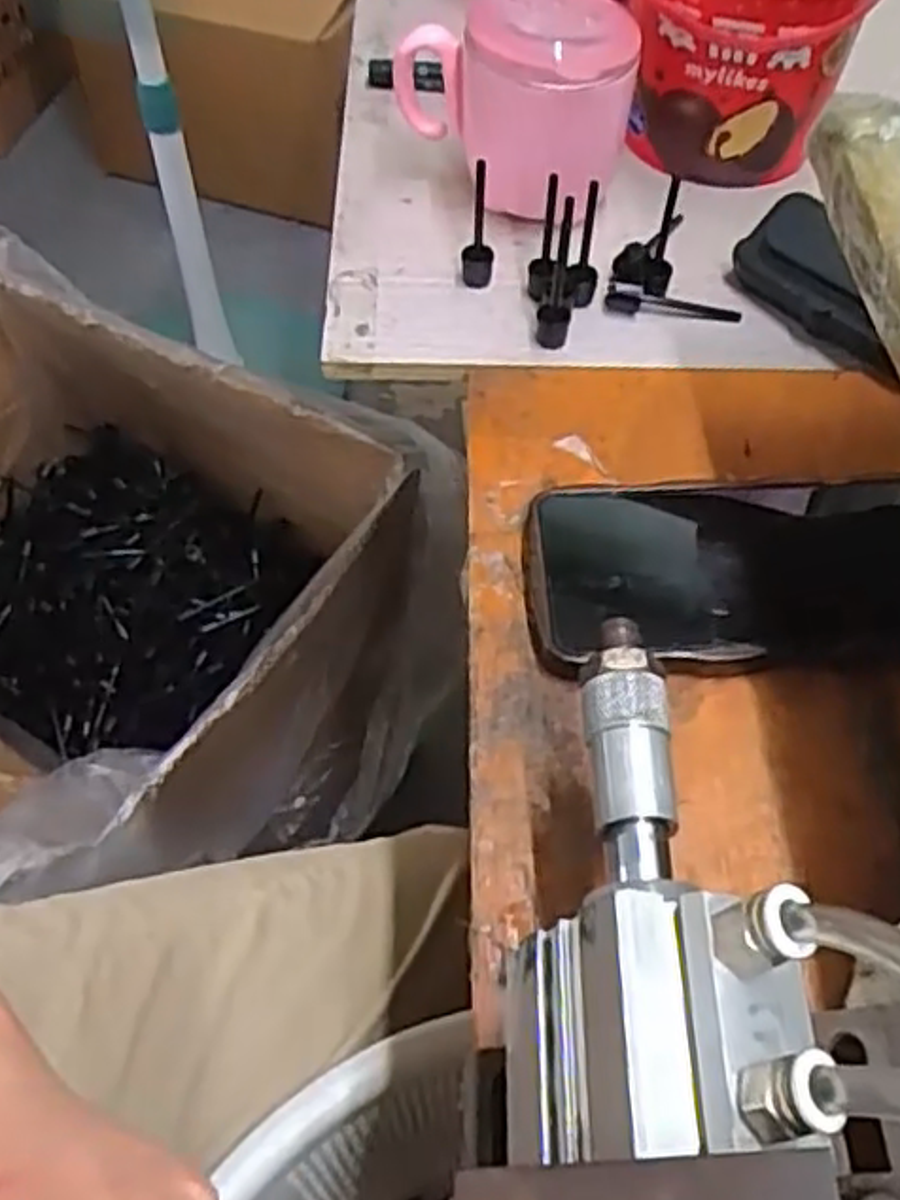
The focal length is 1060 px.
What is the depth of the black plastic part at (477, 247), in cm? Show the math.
Edges: (478, 160), (477, 290)
Physical size ≈ 5.9 cm
Size in pixels = √((478 - 477)² + (290 - 160)²) = 130 px
Depth = focal length × physical size / size in pixels = 1060 × 5.9 / 130 = 48.1 cm
